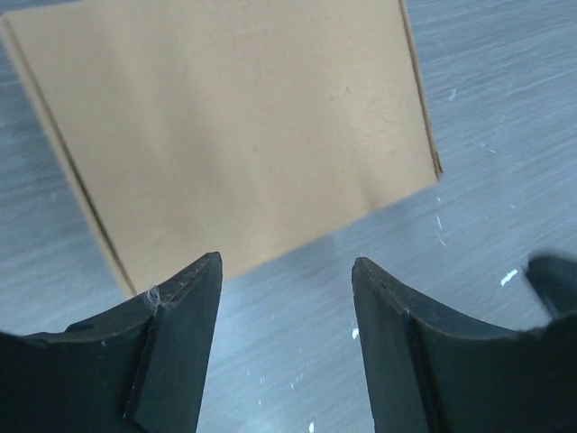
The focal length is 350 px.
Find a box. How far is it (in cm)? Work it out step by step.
Location: (239, 128)
Opposite edges: (60, 158), (420, 79)
Span in pixels = √((420 − 60)² + (158 − 79)²) = 369 px
Physical span ≈ 25.3 cm
Distance = focal length × physical span / span in pixels = 350 × 25.3 / 369 = 24.0 cm
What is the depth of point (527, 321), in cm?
48.0
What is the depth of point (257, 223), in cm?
23.9
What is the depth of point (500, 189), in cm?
42.2
